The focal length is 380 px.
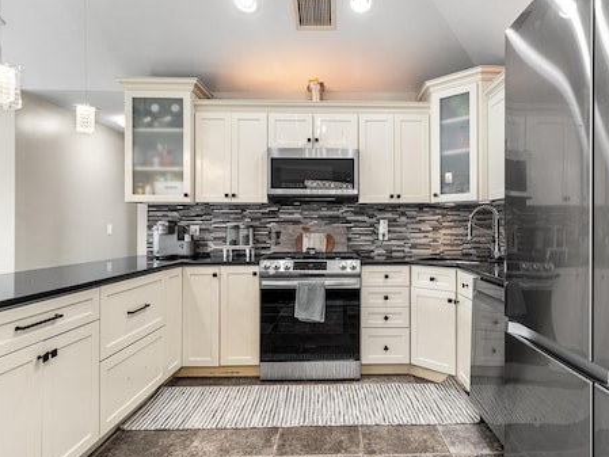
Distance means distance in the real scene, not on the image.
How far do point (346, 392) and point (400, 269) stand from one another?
3.26 feet

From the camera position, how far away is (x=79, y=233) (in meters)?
4.47

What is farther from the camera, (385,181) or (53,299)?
(385,181)

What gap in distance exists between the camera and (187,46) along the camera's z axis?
332cm

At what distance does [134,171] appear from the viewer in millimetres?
3313

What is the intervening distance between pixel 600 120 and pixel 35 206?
4515 mm

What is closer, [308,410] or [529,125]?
[529,125]

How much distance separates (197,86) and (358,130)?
142 centimetres

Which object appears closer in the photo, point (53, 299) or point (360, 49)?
point (53, 299)

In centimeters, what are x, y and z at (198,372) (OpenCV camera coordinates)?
(-81, 113, 303)

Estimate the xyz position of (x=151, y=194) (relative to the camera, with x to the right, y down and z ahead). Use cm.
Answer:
(-127, -28, 331)

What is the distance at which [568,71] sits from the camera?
0.79m

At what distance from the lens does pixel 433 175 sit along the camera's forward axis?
3080 millimetres

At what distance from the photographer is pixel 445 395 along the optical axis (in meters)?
2.50

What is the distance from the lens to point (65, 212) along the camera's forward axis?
4.27 meters

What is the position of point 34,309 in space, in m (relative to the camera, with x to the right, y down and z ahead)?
(-1.02, 0.31, 1.54)

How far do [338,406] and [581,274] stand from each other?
199cm

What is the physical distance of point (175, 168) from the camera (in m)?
3.30

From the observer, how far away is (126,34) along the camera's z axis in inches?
129

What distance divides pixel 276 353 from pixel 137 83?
246 cm

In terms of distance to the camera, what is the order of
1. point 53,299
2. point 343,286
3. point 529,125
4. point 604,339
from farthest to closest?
point 343,286 → point 53,299 → point 529,125 → point 604,339

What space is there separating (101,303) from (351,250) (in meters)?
2.11

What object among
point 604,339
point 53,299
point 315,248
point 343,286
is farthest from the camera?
point 315,248
